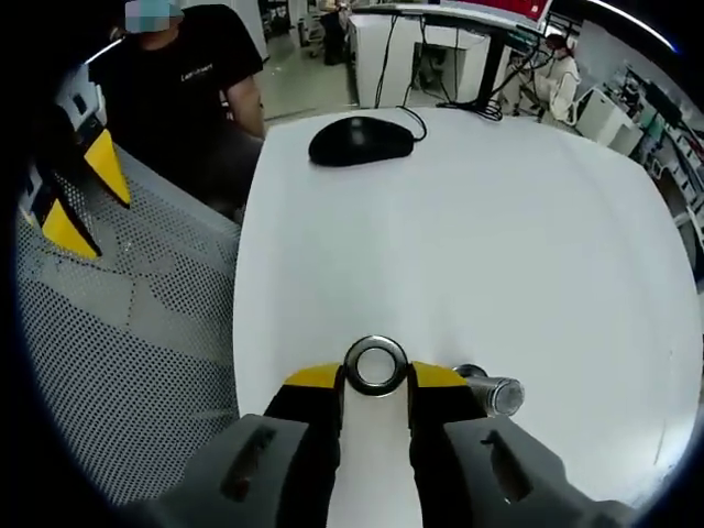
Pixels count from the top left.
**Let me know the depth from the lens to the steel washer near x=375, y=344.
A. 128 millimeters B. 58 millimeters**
A

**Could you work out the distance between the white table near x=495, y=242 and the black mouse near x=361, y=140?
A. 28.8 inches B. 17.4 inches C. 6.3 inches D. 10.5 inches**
C

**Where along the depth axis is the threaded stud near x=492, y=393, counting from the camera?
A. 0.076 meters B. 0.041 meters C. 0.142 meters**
A

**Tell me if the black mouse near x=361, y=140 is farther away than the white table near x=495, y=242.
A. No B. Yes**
B

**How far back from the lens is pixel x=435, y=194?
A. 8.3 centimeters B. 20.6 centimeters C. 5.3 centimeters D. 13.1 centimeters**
B

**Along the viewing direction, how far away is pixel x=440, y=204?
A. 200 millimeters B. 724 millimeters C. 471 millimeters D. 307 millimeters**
A

